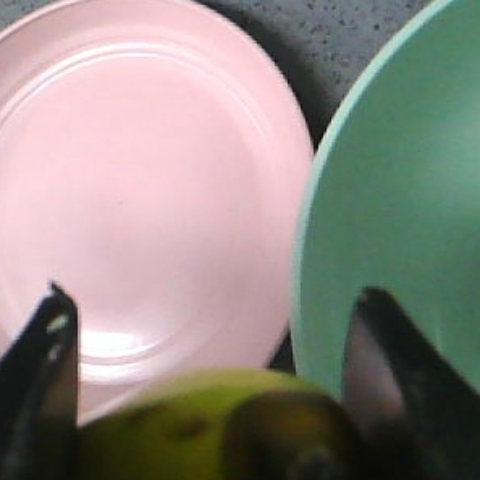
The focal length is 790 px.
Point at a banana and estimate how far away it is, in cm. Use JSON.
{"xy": [228, 451], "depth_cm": 8.6}
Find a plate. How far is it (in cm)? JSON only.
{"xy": [117, 152], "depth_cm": 34.7}
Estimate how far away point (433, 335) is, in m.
0.252
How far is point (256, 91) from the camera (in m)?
0.316
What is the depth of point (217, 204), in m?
0.322
